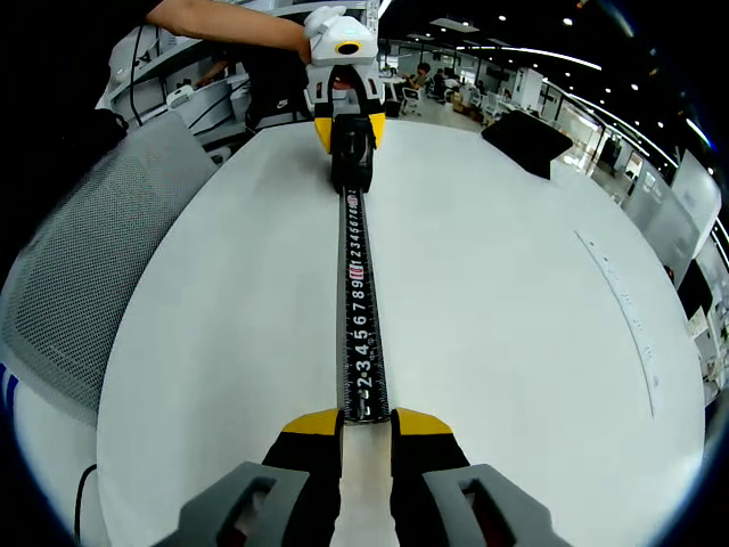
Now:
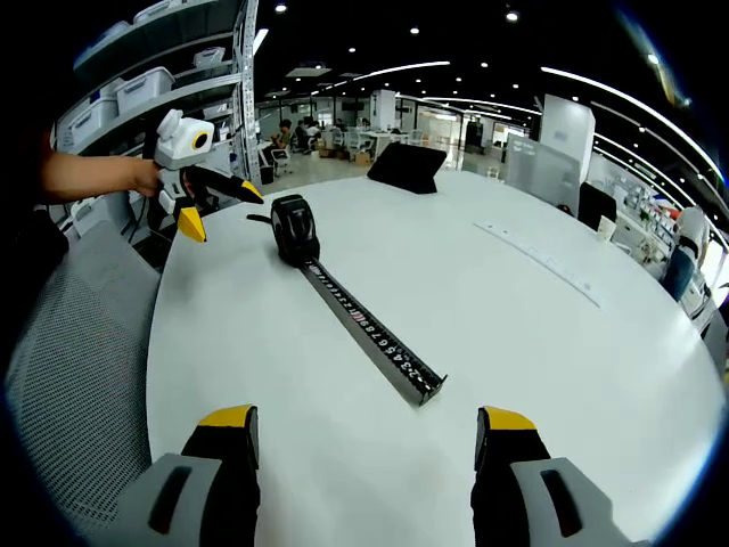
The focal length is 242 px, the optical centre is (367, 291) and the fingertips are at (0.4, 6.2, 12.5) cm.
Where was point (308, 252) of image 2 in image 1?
[355, 179]
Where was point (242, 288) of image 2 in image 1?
[275, 199]
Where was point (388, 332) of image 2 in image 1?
[375, 310]
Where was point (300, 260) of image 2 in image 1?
[341, 185]
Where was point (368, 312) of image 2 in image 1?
[371, 274]
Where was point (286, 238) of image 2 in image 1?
[337, 158]
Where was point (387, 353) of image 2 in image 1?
[353, 334]
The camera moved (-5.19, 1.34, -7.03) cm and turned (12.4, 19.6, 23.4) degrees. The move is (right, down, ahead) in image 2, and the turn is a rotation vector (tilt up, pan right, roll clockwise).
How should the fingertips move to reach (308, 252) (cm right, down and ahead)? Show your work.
In image 1: (355, 179)
Lens distortion: small
Corrected for the turn = (355, 179) rotated by (-12.4, -19.6, -23.4) degrees = (237, 260)
Disparity in x = 237 - 308 = -71 px
Pixels from centre = 237 - 367 = -130 px
Depth = (focal length * move right - pixels from centre * move ahead) / disparity = (242 * (-5.19) - (-130) * (-7.03)) / (-71) = (-1255.98 - 913.9) / (-71) = -2169.88 / (-71) = 30.6 cm
Right of the camera ≈ -7.8 cm
Down from the camera ≈ -5.1 cm
Offset = (right, down, depth) - fingertips = (-7.8, -5.1, 30.6) - (0.4, 6.2, 12.5) = (-8.2, -11.3, 18.1) cm
Between the fingers? no
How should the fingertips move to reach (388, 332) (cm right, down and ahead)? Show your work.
In image 1: (375, 310)
Lens distortion: small
Corrected for the turn = (375, 310) rotated by (-12.4, -19.6, -23.4) degrees = (310, 378)
Disparity in x = 310 - 388 = -78 px
Pixels from centre = 310 - 367 = -57 px
Depth = (focal length * move right - pixels from centre * move ahead) / disparity = (242 * (-5.19) - (-57) * (-7.03)) / (-78) = (-1255.98 - 400.71) / (-78) = -1656.69 / (-78) = 21.2 cm
Right of the camera = (x - centre x) * depth / focal length = (388 - 367) * 21.2 / 242 = 1.8 cm
Down from the camera = (y - centre y) * depth / focal length = (332 - 291) * 21.2 / 242 = 3.6 cm
Offset = (right, down, depth) - fingertips = (1.8, 3.6, 21.2) - (0.4, 6.2, 12.5) = (1.4, -2.6, 8.7) cm
Between the fingers? no
